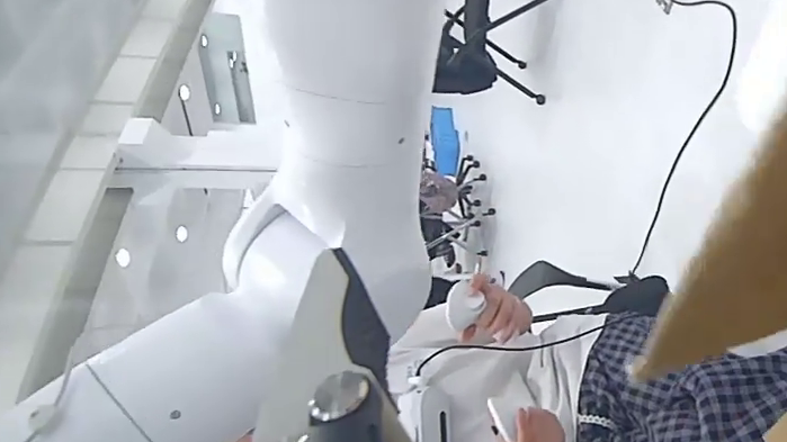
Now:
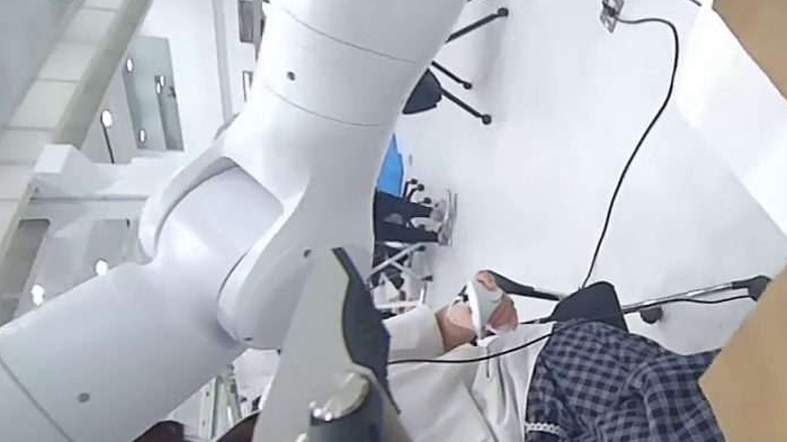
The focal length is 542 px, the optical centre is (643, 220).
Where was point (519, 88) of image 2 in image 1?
[573, 68]
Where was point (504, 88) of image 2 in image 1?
[559, 68]
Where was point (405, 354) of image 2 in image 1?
[454, 340]
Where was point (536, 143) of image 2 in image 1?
[589, 124]
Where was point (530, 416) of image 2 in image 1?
[583, 408]
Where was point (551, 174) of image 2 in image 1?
[603, 157]
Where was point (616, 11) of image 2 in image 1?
out of view
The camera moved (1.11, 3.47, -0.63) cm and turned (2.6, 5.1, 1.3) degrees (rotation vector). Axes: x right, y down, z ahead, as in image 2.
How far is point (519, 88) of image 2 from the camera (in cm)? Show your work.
In image 1: (573, 68)
Lens distortion: small
With the camera's turn undone = (573, 68) rotated by (-2.6, -5.1, -1.3) degrees = (521, 94)
Disparity in y = 94 − 88 = 6 px, too small to triangulate
Estimated depth ≈ 255.9 cm
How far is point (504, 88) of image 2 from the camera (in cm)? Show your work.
In image 1: (559, 68)
Lens distortion: small
With the camera's turn undone = (559, 68) rotated by (-2.6, -5.1, -1.3) degrees = (507, 94)
Disparity in y = 94 − 88 = 6 px, too small to triangulate
Estimated depth ≈ 271.0 cm
